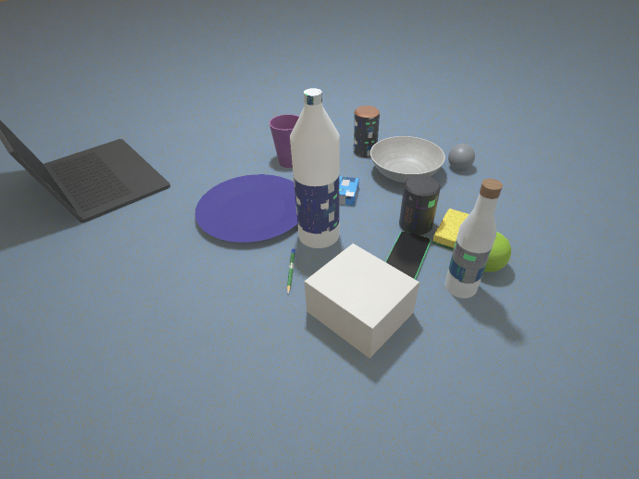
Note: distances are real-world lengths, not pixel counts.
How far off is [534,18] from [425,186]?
191.8 cm

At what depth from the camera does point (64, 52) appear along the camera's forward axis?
72.40 inches

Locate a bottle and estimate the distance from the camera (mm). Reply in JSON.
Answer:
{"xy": [474, 243], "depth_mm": 650}

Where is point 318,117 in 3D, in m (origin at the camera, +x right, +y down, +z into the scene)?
(-0.002, -0.204, 0.686)

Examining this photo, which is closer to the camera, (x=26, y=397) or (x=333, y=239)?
(x=26, y=397)

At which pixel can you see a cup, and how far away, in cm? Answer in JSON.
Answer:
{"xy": [283, 137], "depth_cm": 102.0}

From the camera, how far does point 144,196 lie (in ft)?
3.280

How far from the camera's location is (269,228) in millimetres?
892

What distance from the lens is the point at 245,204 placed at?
3.173 ft

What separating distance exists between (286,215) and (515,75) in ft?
3.852

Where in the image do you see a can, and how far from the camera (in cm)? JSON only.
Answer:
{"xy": [419, 204], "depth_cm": 81.5}

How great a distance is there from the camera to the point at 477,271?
2.270 feet

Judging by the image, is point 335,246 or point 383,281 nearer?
point 383,281

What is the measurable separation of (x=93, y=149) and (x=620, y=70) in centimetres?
188.3

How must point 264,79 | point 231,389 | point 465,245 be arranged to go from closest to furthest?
point 231,389, point 465,245, point 264,79

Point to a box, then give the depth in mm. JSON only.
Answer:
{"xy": [360, 298], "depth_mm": 640}

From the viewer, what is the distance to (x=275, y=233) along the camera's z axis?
34.09 inches

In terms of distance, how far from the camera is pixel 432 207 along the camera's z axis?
0.823 metres

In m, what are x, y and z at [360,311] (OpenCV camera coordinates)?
(0.064, 0.112, 0.621)

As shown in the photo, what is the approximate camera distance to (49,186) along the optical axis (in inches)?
33.68

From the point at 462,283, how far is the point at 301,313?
0.293 meters
